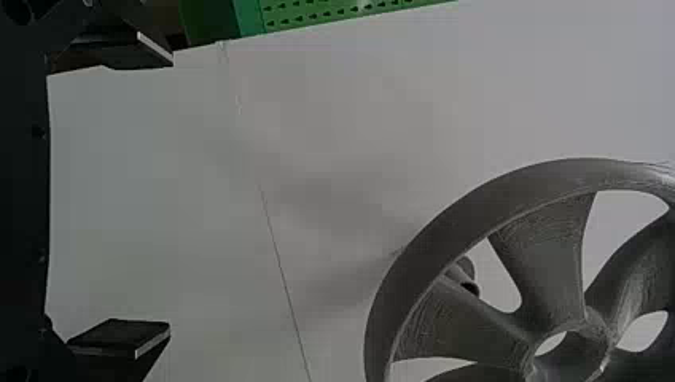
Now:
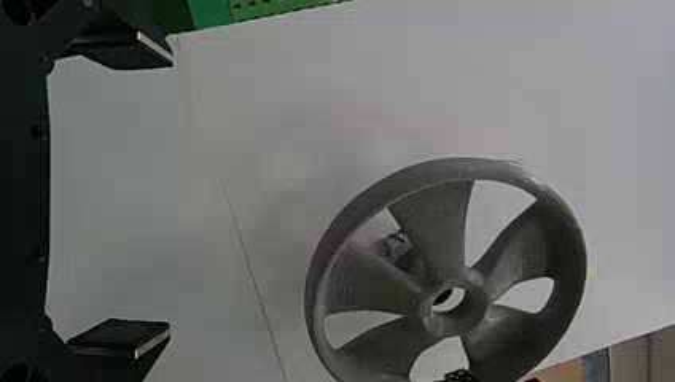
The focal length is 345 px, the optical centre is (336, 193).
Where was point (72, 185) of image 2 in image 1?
[120, 180]
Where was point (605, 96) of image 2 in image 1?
[641, 111]
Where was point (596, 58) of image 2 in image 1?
[633, 73]
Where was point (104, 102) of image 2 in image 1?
[153, 103]
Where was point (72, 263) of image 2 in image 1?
[116, 253]
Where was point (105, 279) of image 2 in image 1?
[145, 270]
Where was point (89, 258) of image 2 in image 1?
[132, 249]
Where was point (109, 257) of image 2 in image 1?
[149, 249]
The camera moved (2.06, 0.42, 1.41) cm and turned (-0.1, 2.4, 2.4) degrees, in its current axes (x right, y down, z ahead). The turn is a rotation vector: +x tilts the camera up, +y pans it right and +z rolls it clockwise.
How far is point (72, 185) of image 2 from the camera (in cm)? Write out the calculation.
Match in image 1: (120, 180)
Lens distortion: small
Corrected for the turn = (120, 180) rotated by (0.1, -2.4, -2.4) degrees = (99, 189)
Disparity in x = 99 - 72 = 27 px
Pixels from centre = 99 - 336 = -237 px
Depth = (focal length · move right - pixels from centre · move ahead) / disparity = (345 · 2.06 - (-237) · 1.41) / 27 = (710.7 - (-334.17)) / 27 = 1044.87 / 27 = 38.7 cm
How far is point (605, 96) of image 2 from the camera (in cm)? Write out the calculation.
Match in image 1: (641, 111)
Lens distortion: small
Corrected for the turn = (641, 111) rotated by (0.1, -2.4, -2.4) degrees = (613, 101)
Disparity in x = 613 - 605 = 8 px, too small to triangulate
Depth by eye ≈ 46.7 cm
